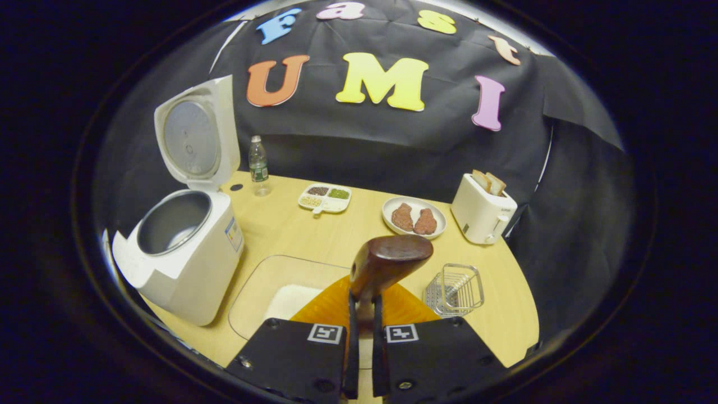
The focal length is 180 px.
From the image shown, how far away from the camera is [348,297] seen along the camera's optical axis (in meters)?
0.104

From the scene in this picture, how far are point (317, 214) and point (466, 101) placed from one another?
0.775 m

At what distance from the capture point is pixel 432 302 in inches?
10.38

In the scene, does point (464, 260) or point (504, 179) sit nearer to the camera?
point (464, 260)

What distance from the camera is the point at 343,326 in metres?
0.065

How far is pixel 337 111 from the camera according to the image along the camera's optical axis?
632 mm

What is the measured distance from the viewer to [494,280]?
0.311 meters

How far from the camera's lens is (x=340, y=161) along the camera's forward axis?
739 millimetres

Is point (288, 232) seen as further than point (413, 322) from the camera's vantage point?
Yes

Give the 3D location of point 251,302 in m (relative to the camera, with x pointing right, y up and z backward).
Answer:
(-0.194, -0.195, -0.227)

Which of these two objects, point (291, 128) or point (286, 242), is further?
point (291, 128)

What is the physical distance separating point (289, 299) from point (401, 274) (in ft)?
0.909

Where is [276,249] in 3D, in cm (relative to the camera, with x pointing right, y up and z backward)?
(-18.9, -11.4, -36.2)

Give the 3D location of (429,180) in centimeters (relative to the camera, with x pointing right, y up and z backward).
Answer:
(30.4, 12.0, -74.9)

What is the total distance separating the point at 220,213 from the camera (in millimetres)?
223

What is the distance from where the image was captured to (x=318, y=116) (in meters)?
0.643

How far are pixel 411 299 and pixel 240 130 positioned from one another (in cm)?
93.7

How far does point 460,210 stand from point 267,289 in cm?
57.9

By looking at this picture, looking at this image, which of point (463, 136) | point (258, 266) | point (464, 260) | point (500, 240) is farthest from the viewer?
point (463, 136)

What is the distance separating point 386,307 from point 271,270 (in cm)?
30.4

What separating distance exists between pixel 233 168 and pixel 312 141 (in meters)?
0.510

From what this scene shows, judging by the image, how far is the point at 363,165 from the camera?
2.436 feet

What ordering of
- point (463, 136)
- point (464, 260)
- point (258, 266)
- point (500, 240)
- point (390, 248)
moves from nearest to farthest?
1. point (390, 248)
2. point (258, 266)
3. point (464, 260)
4. point (500, 240)
5. point (463, 136)
